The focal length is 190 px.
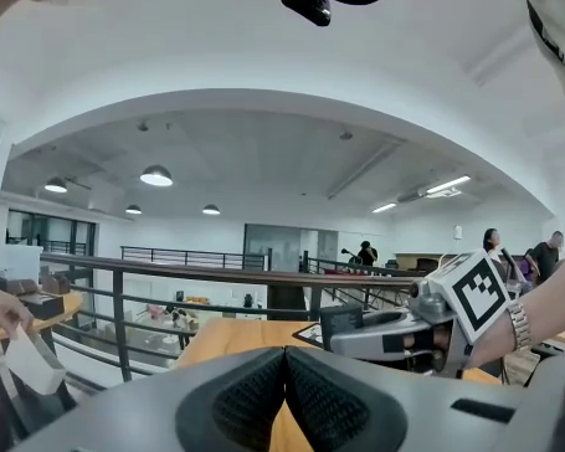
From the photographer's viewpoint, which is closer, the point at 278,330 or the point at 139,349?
the point at 278,330

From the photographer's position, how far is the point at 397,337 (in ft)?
0.485

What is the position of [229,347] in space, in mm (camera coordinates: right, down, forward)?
(-198, 433, 577)

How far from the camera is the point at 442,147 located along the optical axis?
1495 mm

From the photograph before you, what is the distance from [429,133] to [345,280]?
5.006 feet

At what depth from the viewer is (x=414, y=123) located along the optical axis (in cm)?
133.1

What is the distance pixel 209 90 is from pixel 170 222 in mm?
6729

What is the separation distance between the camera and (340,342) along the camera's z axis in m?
0.172

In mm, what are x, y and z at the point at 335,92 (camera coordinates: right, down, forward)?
(393, -1024, 1280)

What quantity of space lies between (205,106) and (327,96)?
93.2cm

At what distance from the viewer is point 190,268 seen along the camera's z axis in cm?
105.8

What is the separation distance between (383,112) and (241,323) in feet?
5.786

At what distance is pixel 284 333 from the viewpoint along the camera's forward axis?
72.7 centimetres

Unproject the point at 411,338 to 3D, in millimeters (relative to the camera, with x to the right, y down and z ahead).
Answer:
(132, 110, 145)

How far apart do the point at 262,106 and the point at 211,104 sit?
39.9 centimetres

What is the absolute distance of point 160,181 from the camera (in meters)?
2.937

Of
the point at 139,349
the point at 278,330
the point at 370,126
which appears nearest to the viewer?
the point at 278,330

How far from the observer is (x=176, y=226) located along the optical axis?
6730mm

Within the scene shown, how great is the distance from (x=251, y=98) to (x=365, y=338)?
1609mm

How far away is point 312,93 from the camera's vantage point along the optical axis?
4.110 feet

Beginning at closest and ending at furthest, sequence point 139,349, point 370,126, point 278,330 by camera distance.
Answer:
1. point 278,330
2. point 139,349
3. point 370,126
